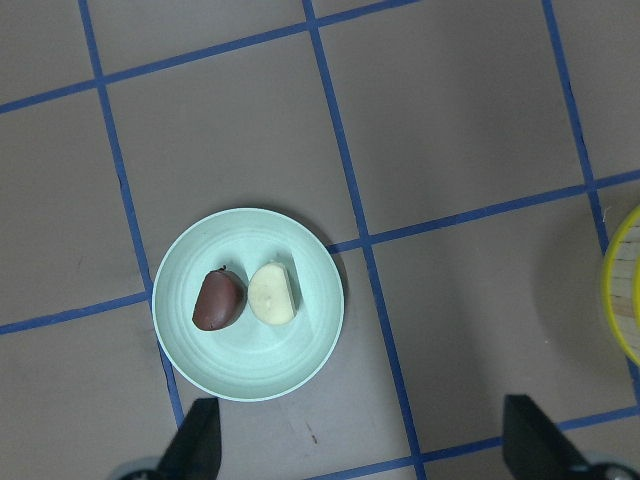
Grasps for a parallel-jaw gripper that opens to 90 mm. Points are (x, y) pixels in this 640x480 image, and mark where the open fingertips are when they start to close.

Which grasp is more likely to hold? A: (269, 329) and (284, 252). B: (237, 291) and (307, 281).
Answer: A

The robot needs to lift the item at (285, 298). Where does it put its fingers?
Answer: [[261, 255], [284, 330]]

